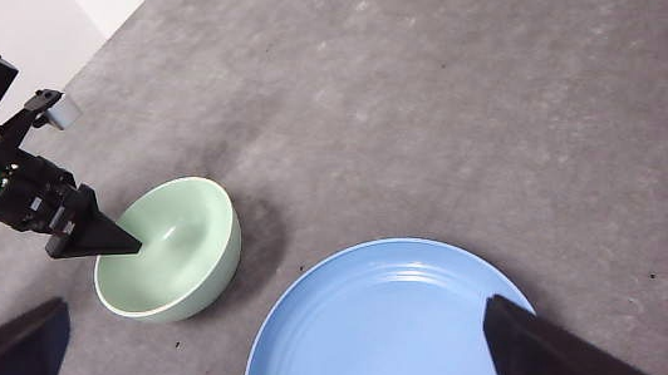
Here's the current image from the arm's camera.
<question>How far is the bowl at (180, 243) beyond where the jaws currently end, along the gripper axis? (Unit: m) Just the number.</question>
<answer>0.373</answer>
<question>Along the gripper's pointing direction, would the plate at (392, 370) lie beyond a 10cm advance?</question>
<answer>Yep</answer>
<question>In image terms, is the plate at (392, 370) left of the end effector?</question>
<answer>Nope</answer>
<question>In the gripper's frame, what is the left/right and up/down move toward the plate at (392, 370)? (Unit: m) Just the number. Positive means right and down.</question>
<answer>[0.076, 0.182]</answer>
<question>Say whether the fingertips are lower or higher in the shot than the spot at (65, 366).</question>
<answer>Higher</answer>
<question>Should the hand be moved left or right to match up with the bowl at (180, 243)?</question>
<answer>left</answer>
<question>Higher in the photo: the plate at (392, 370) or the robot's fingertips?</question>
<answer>The robot's fingertips</answer>
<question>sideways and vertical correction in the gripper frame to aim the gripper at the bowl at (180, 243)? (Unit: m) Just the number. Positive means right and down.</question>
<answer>[-0.091, 0.179]</answer>
